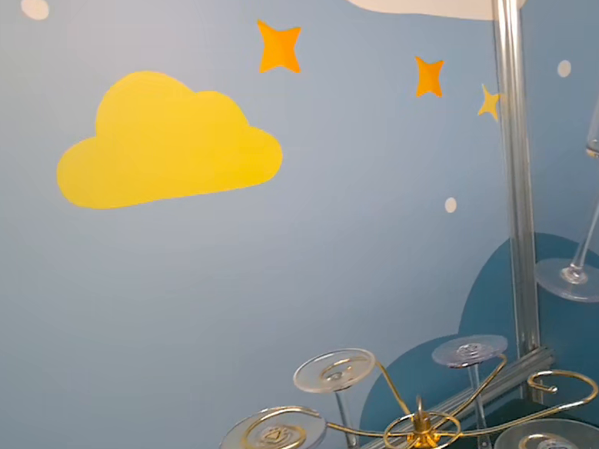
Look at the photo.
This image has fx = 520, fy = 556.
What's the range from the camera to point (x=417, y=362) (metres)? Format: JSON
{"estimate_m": 0.828}
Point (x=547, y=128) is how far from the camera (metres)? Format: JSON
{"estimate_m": 0.826}
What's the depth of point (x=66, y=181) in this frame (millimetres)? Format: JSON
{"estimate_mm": 607}
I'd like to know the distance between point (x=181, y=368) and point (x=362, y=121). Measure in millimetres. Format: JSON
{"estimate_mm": 387}
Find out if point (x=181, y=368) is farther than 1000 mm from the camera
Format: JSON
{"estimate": false}
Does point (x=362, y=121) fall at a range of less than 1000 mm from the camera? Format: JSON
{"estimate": true}
